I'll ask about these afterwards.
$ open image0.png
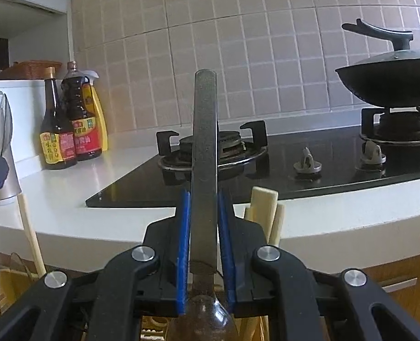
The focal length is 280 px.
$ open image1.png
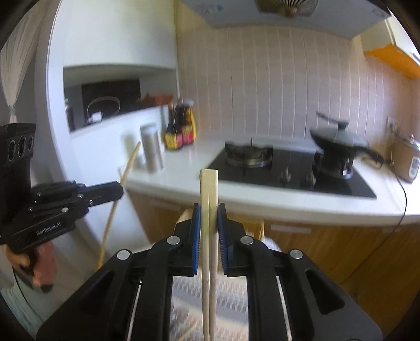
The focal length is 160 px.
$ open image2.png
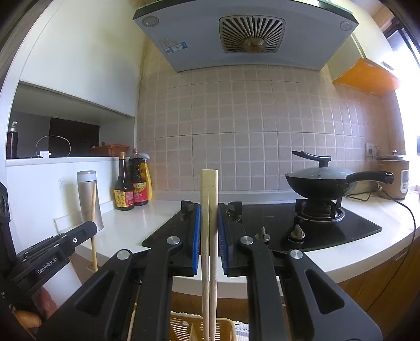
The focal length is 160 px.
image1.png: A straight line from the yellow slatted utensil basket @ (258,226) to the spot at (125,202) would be 24.1 inches long.
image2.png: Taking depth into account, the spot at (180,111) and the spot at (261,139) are 18.4 inches apart.
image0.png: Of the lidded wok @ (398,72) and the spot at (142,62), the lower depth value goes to the lidded wok @ (398,72).
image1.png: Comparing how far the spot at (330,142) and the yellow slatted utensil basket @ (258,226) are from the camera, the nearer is the yellow slatted utensil basket @ (258,226).
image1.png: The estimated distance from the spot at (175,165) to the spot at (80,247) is 30.7 inches.
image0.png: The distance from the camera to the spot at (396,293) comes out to 10.3 inches.
